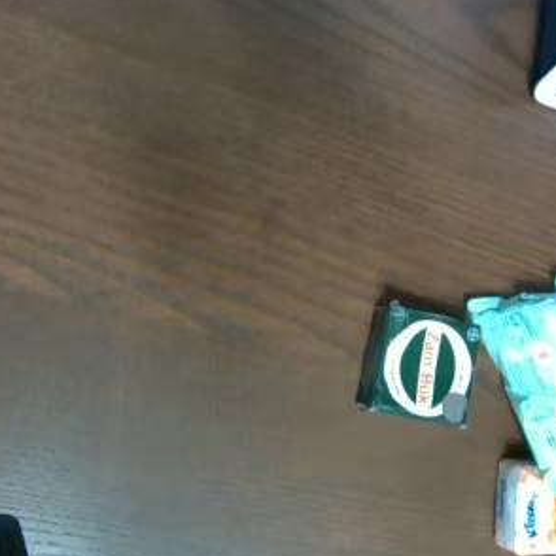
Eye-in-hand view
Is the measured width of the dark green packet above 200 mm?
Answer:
No.
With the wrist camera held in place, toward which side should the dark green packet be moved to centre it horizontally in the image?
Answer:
Left.
